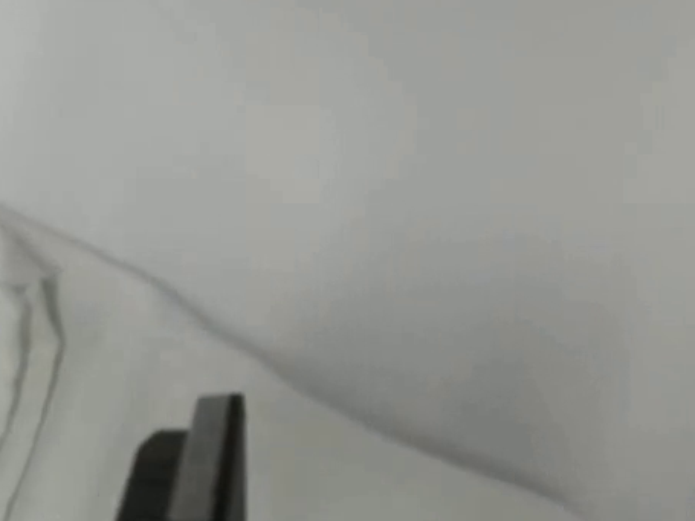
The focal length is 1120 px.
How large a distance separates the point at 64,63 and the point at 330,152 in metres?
0.071

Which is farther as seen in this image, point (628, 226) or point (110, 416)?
point (110, 416)

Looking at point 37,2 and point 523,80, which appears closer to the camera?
point 523,80

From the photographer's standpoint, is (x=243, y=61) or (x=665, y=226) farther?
(x=243, y=61)

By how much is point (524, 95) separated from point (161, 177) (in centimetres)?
8.7

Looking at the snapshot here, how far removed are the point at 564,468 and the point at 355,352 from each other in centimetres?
5.3

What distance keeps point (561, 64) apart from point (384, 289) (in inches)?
2.42

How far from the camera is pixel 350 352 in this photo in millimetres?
256

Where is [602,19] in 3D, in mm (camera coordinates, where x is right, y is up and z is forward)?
(52, 49, 234)

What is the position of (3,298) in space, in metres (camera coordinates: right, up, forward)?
(-0.087, -0.010, 0.282)

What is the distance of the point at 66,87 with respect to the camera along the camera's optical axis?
27.3cm

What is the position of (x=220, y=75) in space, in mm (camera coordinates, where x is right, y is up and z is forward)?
(-29, 43, 260)

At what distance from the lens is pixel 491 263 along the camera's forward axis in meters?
0.245

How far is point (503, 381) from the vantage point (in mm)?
246

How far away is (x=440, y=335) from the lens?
0.818 ft

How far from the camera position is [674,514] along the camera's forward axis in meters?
0.237

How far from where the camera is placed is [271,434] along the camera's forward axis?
26.4 centimetres

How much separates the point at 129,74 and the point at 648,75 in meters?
0.119

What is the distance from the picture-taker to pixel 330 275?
0.840 ft

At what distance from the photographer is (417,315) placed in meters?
0.250

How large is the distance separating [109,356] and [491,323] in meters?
0.095
